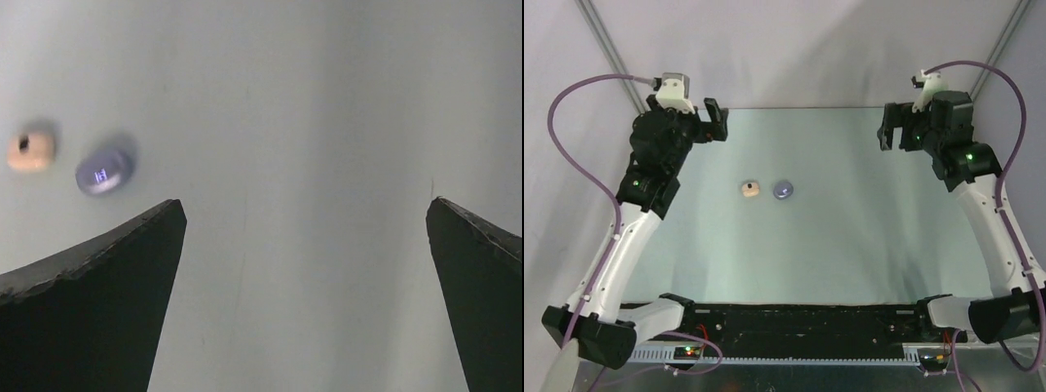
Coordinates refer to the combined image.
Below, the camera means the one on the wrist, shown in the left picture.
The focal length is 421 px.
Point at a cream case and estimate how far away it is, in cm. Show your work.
Pixel: (32, 148)
Edges: (31, 132), (31, 172)
Span in the image = 172 - 132 = 40 px
True span ~ 4.6 cm
Distance from the camera = focal length * true span / span in the image = 421 * 4.6 / 40 = 48.4 cm
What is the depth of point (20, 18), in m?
0.559
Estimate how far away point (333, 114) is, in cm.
48.6
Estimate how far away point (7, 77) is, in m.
0.538
